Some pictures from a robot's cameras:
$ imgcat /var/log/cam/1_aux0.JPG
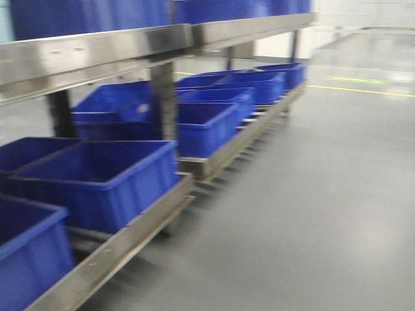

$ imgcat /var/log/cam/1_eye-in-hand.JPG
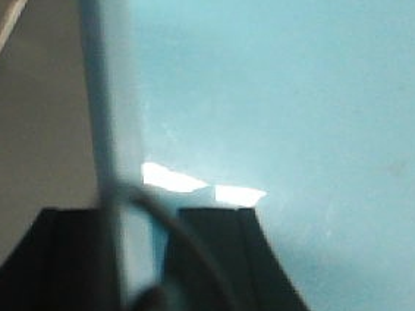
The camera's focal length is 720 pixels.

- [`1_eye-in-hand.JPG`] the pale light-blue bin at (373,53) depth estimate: 0.215 meters
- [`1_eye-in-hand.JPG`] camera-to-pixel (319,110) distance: 0.211 meters
